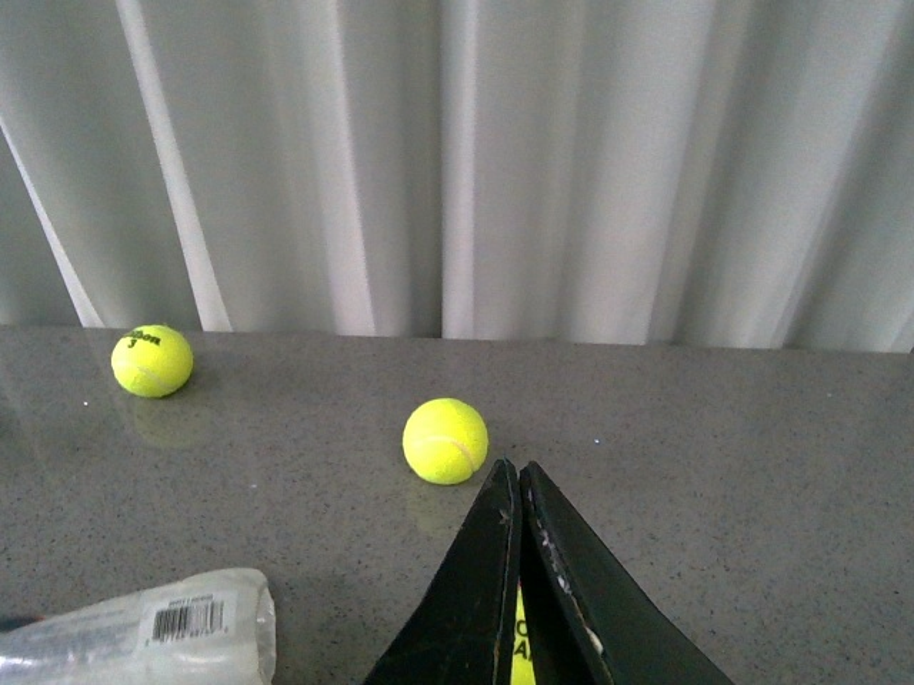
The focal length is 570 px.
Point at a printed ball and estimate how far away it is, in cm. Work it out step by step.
Position in the image: (152, 361)
Edges: (152, 326), (152, 398)
Apparent size = 398 − 326 = 72 px
Actual size ≈ 6.9 cm
Depth = focal length × actual size / apparent size = 570 × 6.9 / 72 = 54.6 cm
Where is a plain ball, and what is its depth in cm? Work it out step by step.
Position in the image: (444, 441)
Edges: (402, 441), (489, 441)
Apparent size = 489 − 402 = 87 px
Actual size ≈ 6.8 cm
Depth = focal length × actual size / apparent size = 570 × 6.8 / 87 = 44.6 cm
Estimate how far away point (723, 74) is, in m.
0.521
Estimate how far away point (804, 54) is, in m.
0.501
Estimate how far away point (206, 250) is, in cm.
59.8
